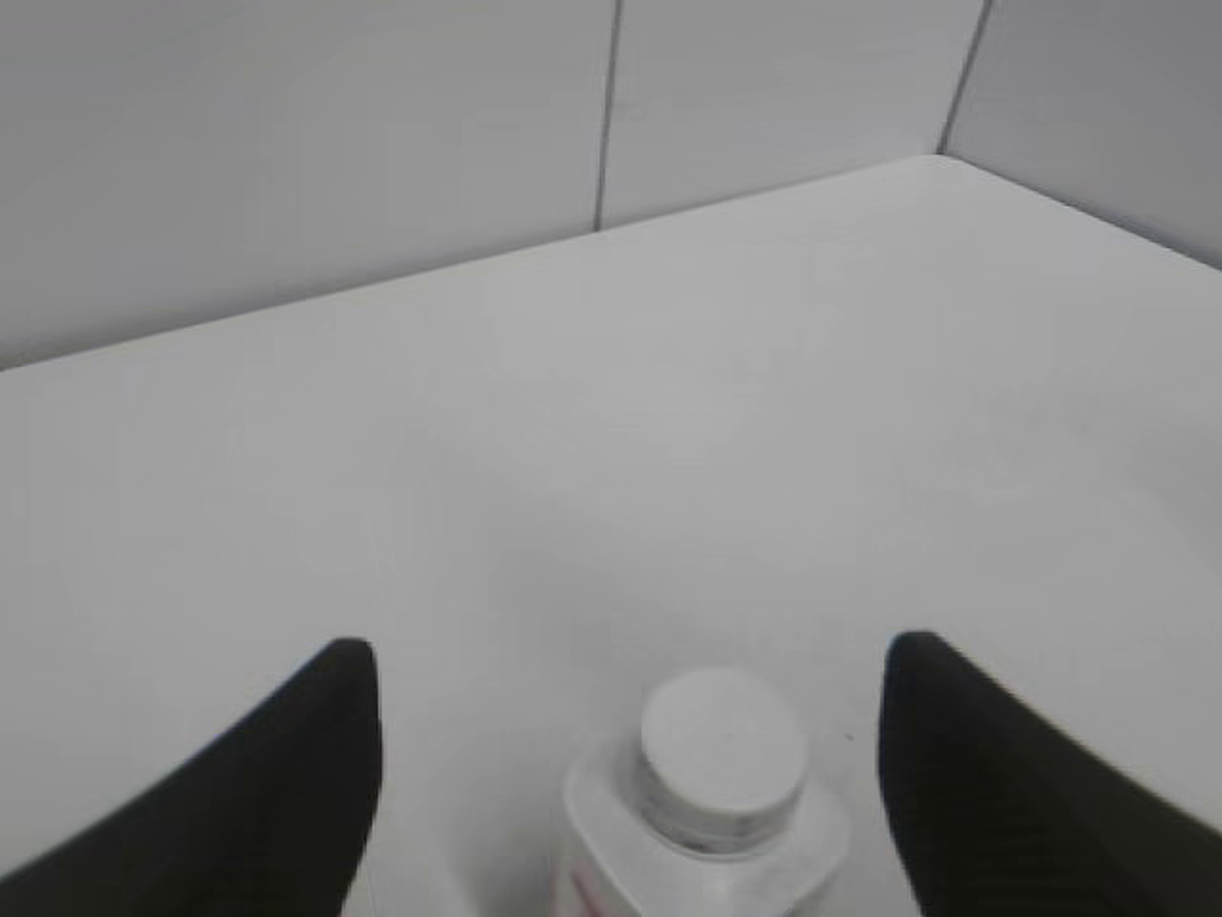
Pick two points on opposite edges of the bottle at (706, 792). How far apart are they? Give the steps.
Actual size ≈ 6.3 cm
Opposite edges: (566, 792), (827, 792)
Apparent size = 827 - 566 = 261 px
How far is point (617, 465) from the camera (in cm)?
47.2
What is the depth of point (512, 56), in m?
0.569
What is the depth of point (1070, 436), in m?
0.510
